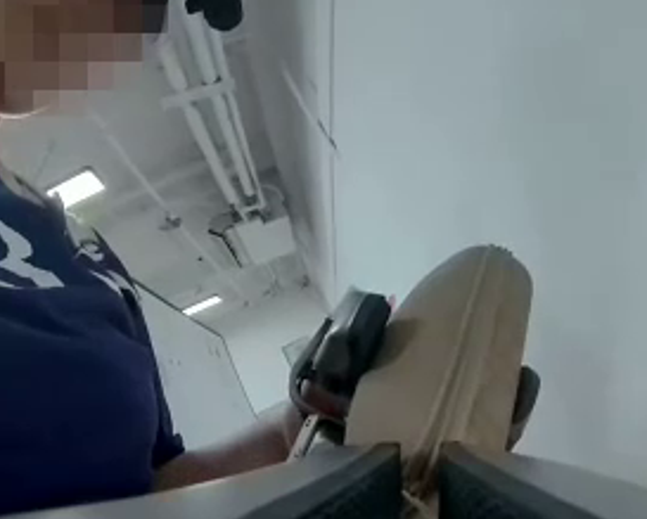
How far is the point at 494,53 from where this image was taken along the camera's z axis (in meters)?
0.522

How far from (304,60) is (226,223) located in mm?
2556

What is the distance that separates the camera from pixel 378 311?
14.6cm

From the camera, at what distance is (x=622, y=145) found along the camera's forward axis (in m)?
0.352

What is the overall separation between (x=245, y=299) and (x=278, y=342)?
92.1 centimetres

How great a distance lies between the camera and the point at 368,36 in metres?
0.960

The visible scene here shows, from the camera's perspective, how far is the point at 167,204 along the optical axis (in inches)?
144.70

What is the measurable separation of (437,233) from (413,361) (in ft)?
3.142

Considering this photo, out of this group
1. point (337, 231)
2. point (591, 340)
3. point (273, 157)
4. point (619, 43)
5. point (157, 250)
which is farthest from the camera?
point (157, 250)

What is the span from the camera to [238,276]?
18.110ft

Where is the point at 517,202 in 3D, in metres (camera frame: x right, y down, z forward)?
(0.369, -0.115, 0.619)

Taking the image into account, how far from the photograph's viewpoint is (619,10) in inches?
11.02

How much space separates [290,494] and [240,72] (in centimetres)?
308.6

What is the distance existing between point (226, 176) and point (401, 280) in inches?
74.38

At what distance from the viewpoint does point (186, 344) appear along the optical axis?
160.3 centimetres

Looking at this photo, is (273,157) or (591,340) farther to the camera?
(273,157)

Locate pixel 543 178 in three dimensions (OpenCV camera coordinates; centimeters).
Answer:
(36.6, -14.3, 52.4)

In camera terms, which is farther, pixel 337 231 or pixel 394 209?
pixel 337 231

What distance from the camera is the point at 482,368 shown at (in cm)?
12.1

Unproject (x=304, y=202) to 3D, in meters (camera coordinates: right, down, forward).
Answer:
(-0.184, -0.530, 3.398)

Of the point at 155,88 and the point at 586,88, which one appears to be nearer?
the point at 586,88

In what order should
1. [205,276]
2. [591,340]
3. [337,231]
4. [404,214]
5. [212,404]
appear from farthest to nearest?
[205,276], [337,231], [212,404], [404,214], [591,340]

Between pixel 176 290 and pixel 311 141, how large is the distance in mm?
3801
